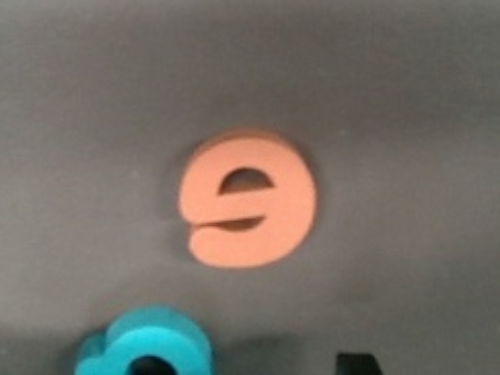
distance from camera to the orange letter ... 0.15 meters
